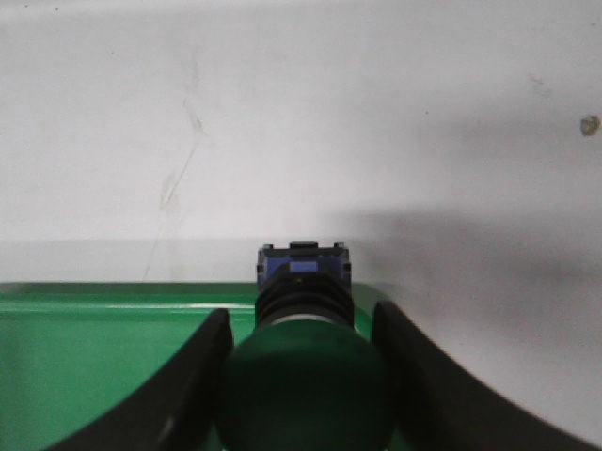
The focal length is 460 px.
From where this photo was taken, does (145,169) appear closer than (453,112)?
No

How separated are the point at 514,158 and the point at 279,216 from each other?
12.3 cm

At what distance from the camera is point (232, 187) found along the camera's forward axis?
25.2 cm

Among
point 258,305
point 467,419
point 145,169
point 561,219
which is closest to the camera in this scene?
point 467,419

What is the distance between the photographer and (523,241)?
0.238 meters

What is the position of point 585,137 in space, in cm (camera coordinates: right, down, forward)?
(14.2, -3.8, 23.1)

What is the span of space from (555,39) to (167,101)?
7.87 inches

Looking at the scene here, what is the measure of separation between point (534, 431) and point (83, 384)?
271mm

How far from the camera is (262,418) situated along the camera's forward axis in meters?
0.088

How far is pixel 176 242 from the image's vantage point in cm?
25.7

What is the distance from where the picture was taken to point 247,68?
0.810 feet

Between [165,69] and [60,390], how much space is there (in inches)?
7.70

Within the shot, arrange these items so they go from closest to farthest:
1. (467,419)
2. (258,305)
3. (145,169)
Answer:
(467,419)
(258,305)
(145,169)

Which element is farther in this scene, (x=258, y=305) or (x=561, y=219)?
(x=561, y=219)

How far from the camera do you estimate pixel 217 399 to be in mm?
90

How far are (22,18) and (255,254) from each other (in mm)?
185

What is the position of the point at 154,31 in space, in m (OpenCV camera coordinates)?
(-0.077, -0.099, 0.251)

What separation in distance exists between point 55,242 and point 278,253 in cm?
17.7

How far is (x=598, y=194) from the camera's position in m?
0.232

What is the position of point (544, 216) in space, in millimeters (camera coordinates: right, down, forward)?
(124, 1, 236)

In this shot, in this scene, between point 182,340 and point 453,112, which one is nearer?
point 453,112

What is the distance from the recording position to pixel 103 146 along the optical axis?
0.851 feet

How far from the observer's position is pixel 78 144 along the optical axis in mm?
261
